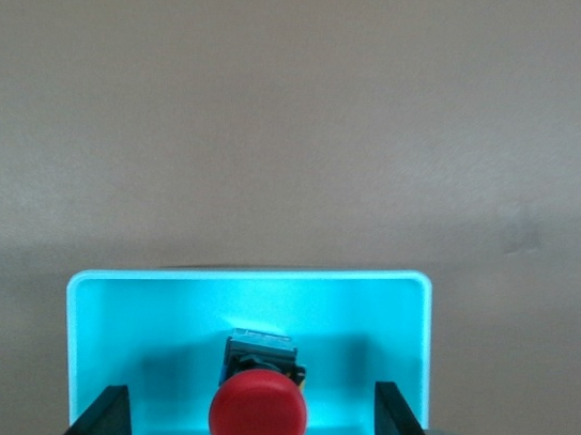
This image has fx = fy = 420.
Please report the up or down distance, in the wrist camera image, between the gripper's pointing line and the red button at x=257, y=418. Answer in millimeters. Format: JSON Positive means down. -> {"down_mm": 6}
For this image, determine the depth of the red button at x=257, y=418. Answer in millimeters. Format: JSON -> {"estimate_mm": 157}
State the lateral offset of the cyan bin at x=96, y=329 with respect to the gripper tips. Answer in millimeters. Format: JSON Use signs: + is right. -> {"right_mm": -69}
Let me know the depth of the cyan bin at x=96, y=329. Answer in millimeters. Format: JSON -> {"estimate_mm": 179}
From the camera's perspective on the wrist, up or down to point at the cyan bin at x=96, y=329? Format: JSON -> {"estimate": "up"}
